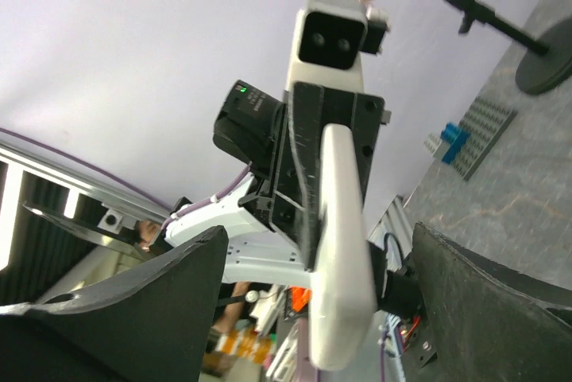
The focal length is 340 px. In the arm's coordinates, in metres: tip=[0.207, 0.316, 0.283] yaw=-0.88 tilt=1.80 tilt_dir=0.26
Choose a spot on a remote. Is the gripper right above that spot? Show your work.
Remote: pixel (339, 262)
Going straight down, the gripper lands at: (327, 235)
Gap right in the picture ~ 0.001 m
Gap up in the picture ~ -0.018 m
Picture right, in the arm's axes = (cos(yaw), sin(yaw)) = (cos(-0.88), sin(-0.88)) = (0.637, -0.771)
Picture up, in the arm's axes = (-sin(yaw), cos(yaw)) = (0.771, 0.637)
Move = gap right * picture right + gap up * picture up = 0.001 * (0.637, -0.771) + (-0.018) * (0.771, 0.637) = (-0.013, -0.012) m
Target = tip + move = (0.207, 0.316) + (-0.013, -0.012) = (0.194, 0.304) m
Length of the move = sqrt((-0.013)**2 + (-0.012)**2) = 0.018 m
Lined up (within 0.02 m)? 0.018 < 0.02, so yes
